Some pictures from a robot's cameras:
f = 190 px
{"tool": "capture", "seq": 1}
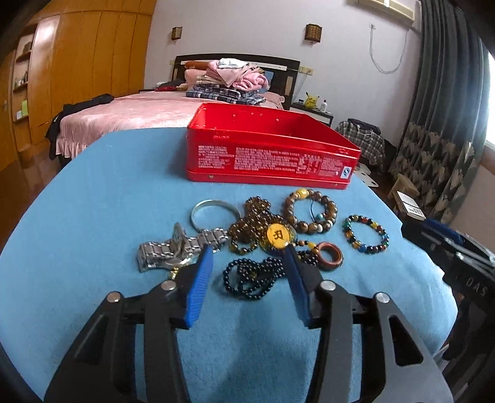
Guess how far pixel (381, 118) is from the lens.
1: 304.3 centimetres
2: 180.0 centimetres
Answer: 2
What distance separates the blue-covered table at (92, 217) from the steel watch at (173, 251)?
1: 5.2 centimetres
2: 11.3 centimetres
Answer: 2
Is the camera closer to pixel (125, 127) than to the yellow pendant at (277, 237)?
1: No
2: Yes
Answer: 1
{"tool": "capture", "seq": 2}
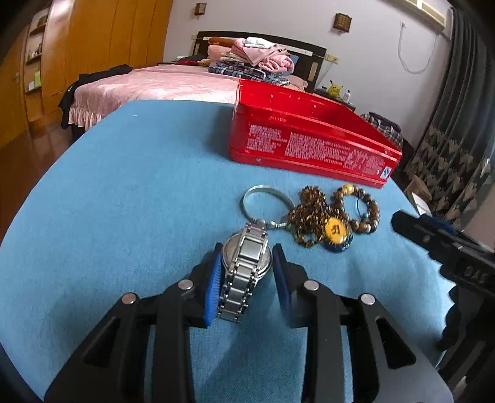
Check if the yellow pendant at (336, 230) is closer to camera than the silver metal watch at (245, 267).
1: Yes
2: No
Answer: 2
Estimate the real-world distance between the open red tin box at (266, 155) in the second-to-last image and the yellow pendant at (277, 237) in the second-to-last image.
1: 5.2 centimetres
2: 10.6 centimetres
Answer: 2
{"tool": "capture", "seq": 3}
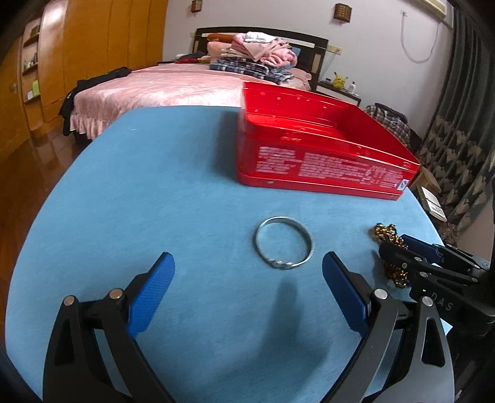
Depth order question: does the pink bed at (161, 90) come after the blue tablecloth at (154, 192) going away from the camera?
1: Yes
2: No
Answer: 1
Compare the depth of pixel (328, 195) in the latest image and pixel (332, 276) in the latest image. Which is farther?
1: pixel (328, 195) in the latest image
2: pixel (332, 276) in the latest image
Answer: 1
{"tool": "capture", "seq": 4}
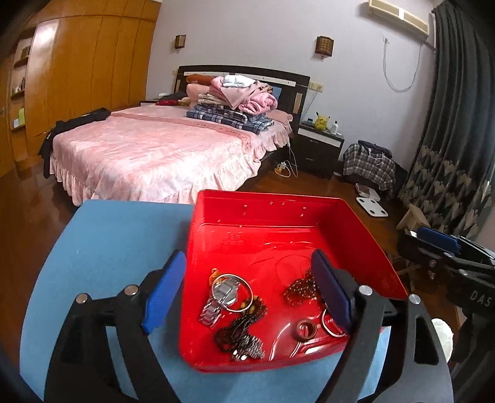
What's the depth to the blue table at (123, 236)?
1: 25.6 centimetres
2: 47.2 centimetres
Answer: 1
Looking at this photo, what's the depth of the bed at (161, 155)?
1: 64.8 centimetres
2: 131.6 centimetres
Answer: 1
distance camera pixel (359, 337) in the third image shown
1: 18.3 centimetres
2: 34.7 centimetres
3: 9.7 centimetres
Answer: 3
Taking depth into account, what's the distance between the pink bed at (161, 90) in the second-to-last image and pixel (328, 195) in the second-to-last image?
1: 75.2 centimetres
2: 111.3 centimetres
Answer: 1
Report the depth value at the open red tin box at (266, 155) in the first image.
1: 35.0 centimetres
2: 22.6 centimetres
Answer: 2
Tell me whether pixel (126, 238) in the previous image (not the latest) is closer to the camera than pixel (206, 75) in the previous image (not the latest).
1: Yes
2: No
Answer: 1
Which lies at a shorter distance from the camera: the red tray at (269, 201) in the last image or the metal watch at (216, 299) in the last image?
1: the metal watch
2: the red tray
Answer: 1
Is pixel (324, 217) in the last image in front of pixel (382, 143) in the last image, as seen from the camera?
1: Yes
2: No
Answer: 1
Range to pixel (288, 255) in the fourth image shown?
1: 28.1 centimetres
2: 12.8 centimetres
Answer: 1
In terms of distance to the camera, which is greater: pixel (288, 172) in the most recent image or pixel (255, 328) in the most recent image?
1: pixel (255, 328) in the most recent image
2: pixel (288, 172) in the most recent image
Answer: 2
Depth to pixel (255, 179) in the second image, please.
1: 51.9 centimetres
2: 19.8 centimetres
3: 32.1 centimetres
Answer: 2
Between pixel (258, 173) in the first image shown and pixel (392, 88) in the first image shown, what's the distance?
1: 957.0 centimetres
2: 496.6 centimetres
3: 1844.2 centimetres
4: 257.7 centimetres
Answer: 4
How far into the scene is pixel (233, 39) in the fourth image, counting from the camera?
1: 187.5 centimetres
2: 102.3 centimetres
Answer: 1
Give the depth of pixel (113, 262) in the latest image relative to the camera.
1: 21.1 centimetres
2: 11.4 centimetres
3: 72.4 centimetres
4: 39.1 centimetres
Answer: 1
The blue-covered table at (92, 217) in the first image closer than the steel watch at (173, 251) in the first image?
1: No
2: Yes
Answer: 1
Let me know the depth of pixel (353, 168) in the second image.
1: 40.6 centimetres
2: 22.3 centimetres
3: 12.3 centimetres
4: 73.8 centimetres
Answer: 2
